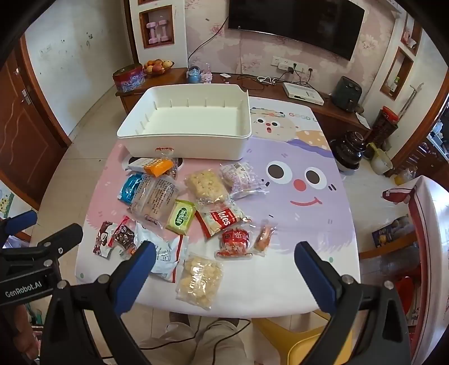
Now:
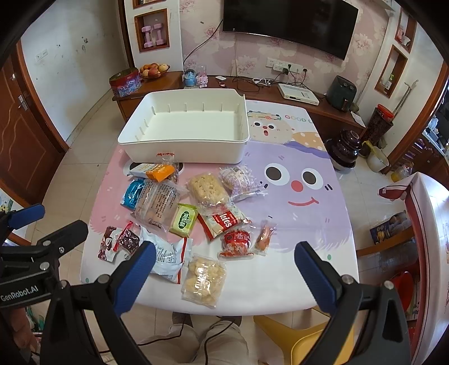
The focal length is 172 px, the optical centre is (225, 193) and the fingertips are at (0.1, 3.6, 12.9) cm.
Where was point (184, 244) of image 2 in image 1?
[180, 242]
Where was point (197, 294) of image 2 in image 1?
[192, 295]
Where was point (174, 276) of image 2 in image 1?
[169, 275]
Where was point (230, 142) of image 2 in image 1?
[232, 137]
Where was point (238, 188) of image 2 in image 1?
[238, 185]
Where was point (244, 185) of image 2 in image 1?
[245, 182]
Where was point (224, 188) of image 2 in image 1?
[223, 184]
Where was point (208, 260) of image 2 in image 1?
[205, 260]
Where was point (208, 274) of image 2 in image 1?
[204, 274]
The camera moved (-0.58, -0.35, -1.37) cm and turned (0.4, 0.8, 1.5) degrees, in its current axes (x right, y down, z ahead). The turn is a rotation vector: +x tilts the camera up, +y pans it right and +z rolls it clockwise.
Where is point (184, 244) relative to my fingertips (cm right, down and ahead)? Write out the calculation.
In image 1: (180, 242)
Lens distortion: small
Corrected for the turn = (180, 242) rotated by (-0.4, -0.8, -1.5) degrees = (179, 245)
Parallax in x = 179 − 184 = -5 px, too small to triangulate
Depth by eye ≈ 28.3 cm
Right of the camera ≈ -7.0 cm
Down from the camera ≈ 8.9 cm
Offset = (right, down, depth) − fingertips = (-7.0, 8.9, 28.3) − (0.1, 3.6, 12.9) = (-7.1, 5.3, 15.4) cm
Between the fingers? no
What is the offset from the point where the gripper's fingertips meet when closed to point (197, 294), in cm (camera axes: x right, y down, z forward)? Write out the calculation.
In image 1: (192, 295)
Lens distortion: too large to triangulate
Depth by eye ≈ 25.2 cm
Right of the camera ≈ -4.7 cm
Down from the camera ≈ 17.2 cm
Offset = (right, down, depth) − fingertips = (-4.7, 17.2, 25.2) − (0.1, 3.6, 12.9) = (-4.8, 13.6, 12.3) cm
Between the fingers? no
